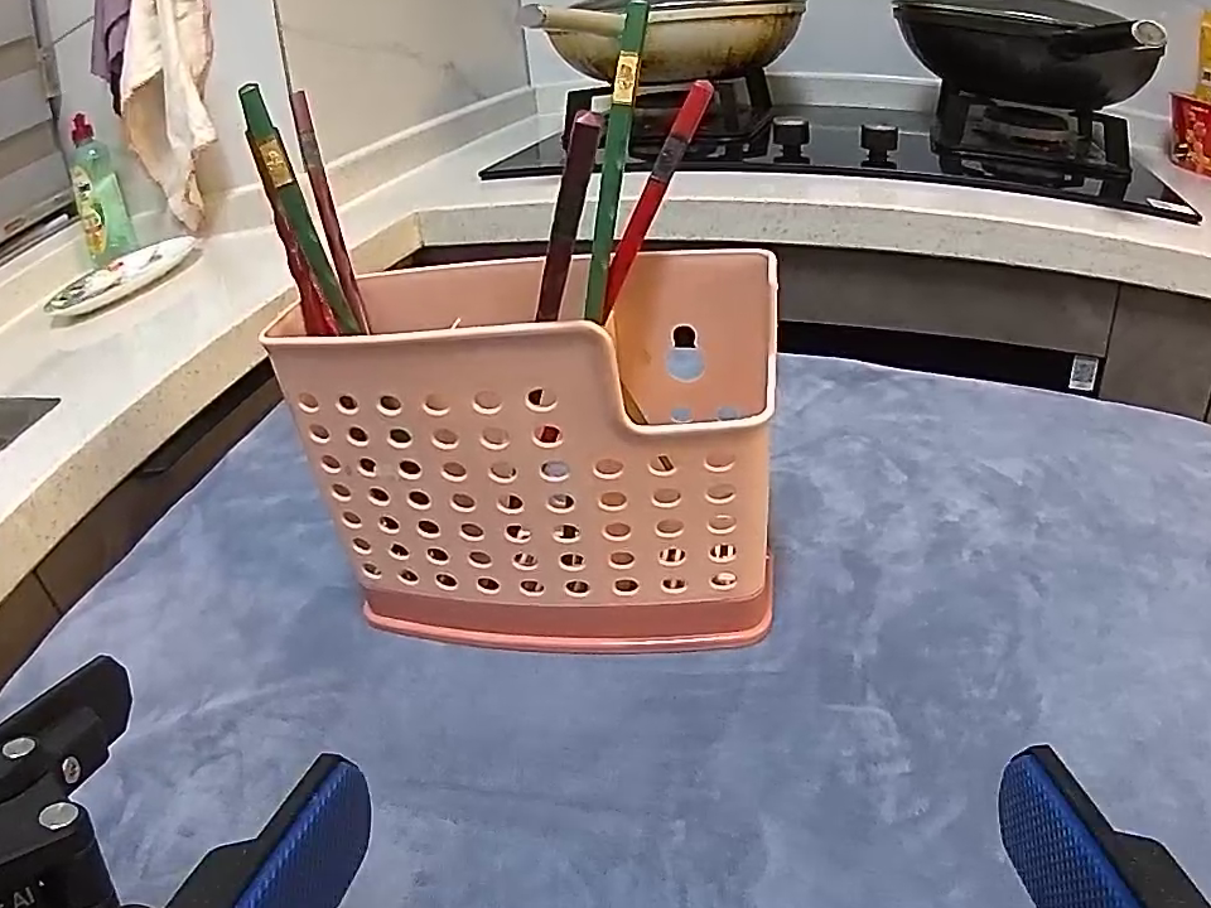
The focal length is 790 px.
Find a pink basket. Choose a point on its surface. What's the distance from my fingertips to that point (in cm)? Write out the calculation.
Where the fingertips would meet: pixel (692, 761), depth ≈ 12.9 cm
Pink basket: pixel (495, 491), depth ≈ 27.4 cm
Ahead = object depth - fingertip depth = 27.4 - 12.9 = 14.5 cm
Right of the fingertips ≈ -6.9 cm
Down from the fingertips ≈ -5.6 cm
Total distance = sqrt(ahead^2 + right^2 + down^2) = sqrt(14.5^2 + (-6.9)^2 + (-5.6)^2) = 17.0 cm
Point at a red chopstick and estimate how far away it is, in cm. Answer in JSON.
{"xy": [698, 92], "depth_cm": 23.6}
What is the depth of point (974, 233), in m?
0.585
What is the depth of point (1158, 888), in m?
0.074
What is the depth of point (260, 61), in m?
0.622
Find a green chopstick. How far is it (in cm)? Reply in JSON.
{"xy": [635, 13], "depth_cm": 21.5}
